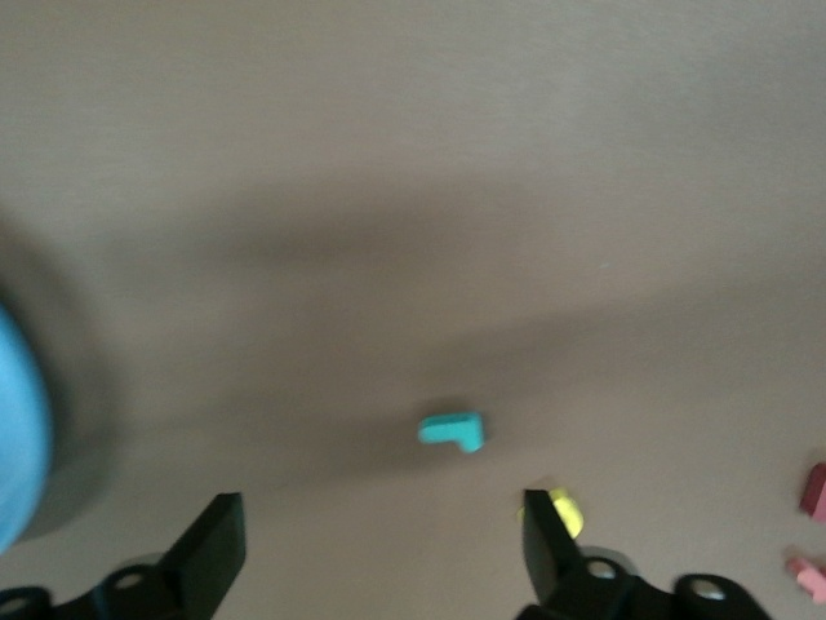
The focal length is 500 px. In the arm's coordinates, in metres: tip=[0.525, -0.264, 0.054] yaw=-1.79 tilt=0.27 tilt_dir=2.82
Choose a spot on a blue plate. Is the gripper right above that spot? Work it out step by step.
Blue plate: pixel (23, 399)
Going straight down, the gripper lands at: (397, 405)
Gap right in the picture: about -0.154 m
Gap up in the picture: about 0.014 m
Picture right, in the arm's axes = (cos(yaw), sin(yaw)) = (cos(-1.79), sin(-1.79)) = (-0.217, -0.976)
Picture up, in the arm's axes = (-sin(yaw), cos(yaw)) = (0.976, -0.217)
Move = gap right * picture right + gap up * picture up = -0.154 * (-0.217, -0.976) + 0.014 * (0.976, -0.217) = (0.047, 0.147) m
Goal = tip + move = (0.525, -0.264) + (0.047, 0.147) = (0.572, -0.117) m
Length of the move = sqrt(0.047^2 + 0.147^2) = 0.154 m
Lined up (within 0.02 m)? 0.154 >= 0.02, so no
